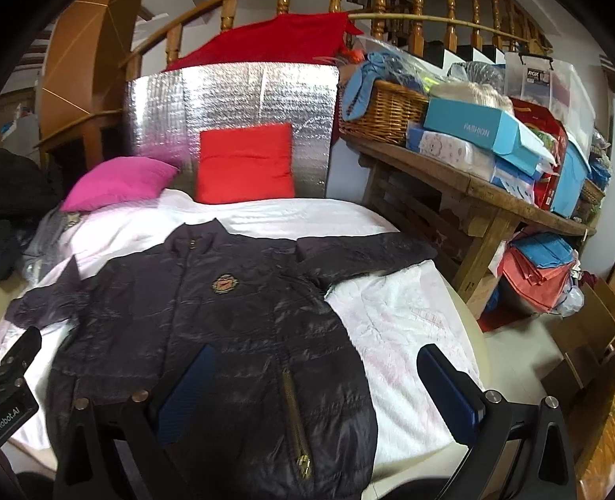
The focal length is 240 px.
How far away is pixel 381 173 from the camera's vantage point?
117.9 centimetres

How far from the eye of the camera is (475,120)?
41.6 cm

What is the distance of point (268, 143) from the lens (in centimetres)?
97.2

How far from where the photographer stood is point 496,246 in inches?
22.23

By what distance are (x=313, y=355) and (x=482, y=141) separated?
0.561 meters

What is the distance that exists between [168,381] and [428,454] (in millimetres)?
346

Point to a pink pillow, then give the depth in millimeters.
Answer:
[120, 182], 565 millimeters

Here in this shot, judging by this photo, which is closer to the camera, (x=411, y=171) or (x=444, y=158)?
(x=444, y=158)

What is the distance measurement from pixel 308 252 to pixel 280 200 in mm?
481

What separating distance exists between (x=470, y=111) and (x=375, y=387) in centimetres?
63.6

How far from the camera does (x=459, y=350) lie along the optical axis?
34.5 cm

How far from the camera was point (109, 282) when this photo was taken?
38.8cm

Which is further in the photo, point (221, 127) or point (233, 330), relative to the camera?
point (221, 127)

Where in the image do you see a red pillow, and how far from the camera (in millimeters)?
(245, 164), 934 millimeters

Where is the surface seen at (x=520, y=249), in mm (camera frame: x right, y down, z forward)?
(953, -31, 777)

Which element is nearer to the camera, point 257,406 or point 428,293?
point 257,406

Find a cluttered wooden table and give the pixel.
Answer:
(488, 196)

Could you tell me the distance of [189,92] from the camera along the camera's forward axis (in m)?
0.822

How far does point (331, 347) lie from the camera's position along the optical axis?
29.7cm

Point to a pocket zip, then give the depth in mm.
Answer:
(296, 425), 216 mm

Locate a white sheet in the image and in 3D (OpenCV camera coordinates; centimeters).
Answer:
(401, 330), at (16.2, 13.7, 38.0)

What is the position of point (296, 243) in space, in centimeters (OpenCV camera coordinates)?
(-2.4, -1.4, 52.4)

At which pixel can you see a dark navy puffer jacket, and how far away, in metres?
(215, 310), 0.364 metres
